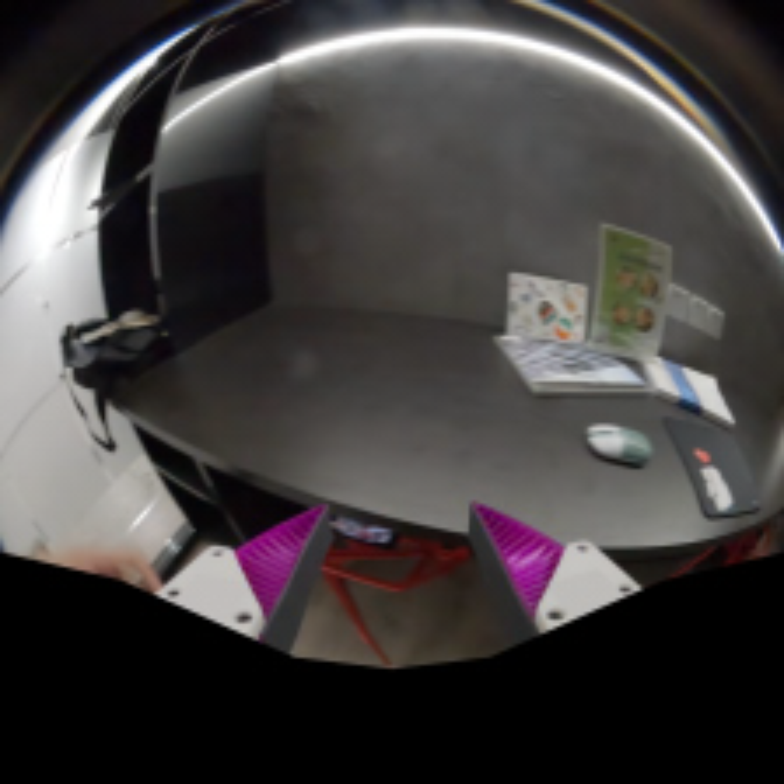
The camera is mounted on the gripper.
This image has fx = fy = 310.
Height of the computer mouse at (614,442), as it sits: 2.8 cm.
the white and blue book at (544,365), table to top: 1.9 cm.
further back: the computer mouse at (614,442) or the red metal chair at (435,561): The red metal chair.
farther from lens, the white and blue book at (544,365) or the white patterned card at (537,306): The white patterned card.
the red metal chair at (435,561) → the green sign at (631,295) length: 71.1 cm.
